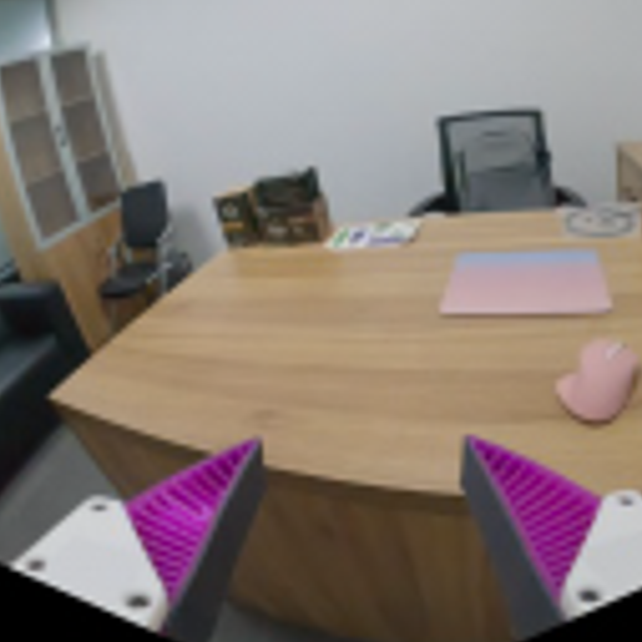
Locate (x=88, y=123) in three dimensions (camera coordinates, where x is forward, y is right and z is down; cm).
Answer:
(230.7, -149.8, -118.9)

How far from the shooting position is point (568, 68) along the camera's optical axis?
4.837ft

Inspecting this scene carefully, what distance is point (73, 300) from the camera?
2266mm

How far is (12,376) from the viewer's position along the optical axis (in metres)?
1.592

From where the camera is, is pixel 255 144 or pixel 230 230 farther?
pixel 255 144

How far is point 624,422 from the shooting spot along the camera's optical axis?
1.199ft

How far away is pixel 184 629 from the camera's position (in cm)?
7.2

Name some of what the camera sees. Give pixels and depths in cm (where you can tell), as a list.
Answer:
- black office chair (497, 164): 139.4 cm
- flat pink mouse mat (528, 285): 63.7 cm
- tall glass-fronted cabinet (53, 139)
- wooden desk (290, 341): 67.6 cm

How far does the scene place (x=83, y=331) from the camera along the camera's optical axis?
7.643ft

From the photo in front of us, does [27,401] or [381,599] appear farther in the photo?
[27,401]

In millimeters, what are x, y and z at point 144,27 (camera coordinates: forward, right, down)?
(2119, -1138, -1756)

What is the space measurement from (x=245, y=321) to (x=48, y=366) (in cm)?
154.6

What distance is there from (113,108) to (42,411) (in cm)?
197.4

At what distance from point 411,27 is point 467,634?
218.0 centimetres

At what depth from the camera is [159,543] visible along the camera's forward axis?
0.094 metres

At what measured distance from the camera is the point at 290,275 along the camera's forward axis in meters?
0.897

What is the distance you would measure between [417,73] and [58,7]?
282.1 centimetres

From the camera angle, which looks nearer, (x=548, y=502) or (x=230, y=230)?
(x=548, y=502)
